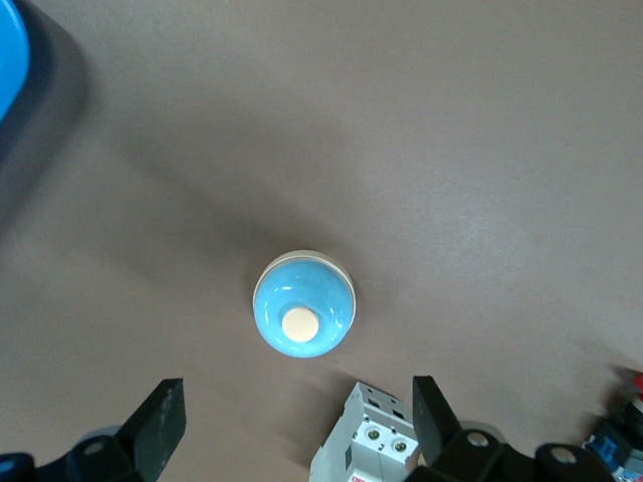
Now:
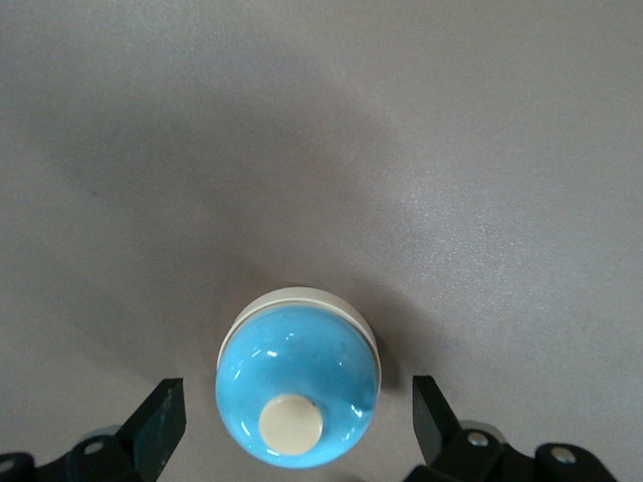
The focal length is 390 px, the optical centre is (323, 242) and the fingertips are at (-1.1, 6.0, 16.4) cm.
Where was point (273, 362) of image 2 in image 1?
[288, 292]
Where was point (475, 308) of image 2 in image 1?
[414, 257]
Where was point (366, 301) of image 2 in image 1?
[343, 256]
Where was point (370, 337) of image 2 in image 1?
[348, 279]
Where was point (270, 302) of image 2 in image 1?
[285, 259]
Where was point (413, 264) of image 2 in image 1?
[372, 231]
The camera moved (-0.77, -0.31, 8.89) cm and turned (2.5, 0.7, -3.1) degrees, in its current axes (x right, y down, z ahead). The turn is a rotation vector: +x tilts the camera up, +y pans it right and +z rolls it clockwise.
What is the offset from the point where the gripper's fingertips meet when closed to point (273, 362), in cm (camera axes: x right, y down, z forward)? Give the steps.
Same point in image 1: (288, 292)
Lens distortion: small
With the camera's turn undone = (288, 292) rotated by (-2.5, -0.7, 3.1) degrees = (280, 307)
Shift in y = 307 − 362 = -55 px
Pixels from centre = 307 − 242 = 65 px
Depth = (focal length × move down − pixels from centre × move ahead) / shift = (390 × (-0.31) − 65 × 8.89) / (-55) = (-120.9 − 577.85) / (-55) = -698.75 / (-55) = 12.7 cm
Right of the camera = (x − centre x) × depth / focal length = (273 − 323) × 12.7 / 390 = -1.6 cm
Down from the camera = (y − centre y) × depth / focal length = (362 − 242) × 12.7 / 390 = 3.9 cm
From the fingertips = (right, down, depth) − fingertips = (-1.6, 3.9, 12.7) − (-1.1, 6.0, 16.4) = (-0.5, -2.1, -3.7) cm
Between the fingers? no
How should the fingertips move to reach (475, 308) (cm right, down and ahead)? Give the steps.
Same point in image 1: (414, 257)
Lens distortion: small
With the camera's turn undone = (414, 257) rotated by (-2.5, -0.7, 3.1) degrees = (408, 279)
Shift in x = 408 − 475 = -67 px
Pixels from centre = 408 − 323 = 85 px
Depth = (focal length × move right − pixels from centre × move ahead) / shift = (390 × (-0.77) − 85 × 8.89) / (-67) = (-300.3 − 755.65) / (-67) = -1055.95 / (-67) = 15.8 cm
Right of the camera = (x − centre x) × depth / focal length = (475 − 323) × 15.8 / 390 = 6.2 cm
Down from the camera = (y − centre y) × depth / focal length = (308 − 242) × 15.8 / 390 = 2.7 cm
From the fingertips = (right, down, depth) − fingertips = (6.2, 2.7, 15.8) − (-1.1, 6.0, 16.4) = (7.3, -3.3, -0.6) cm
Between the fingers? no
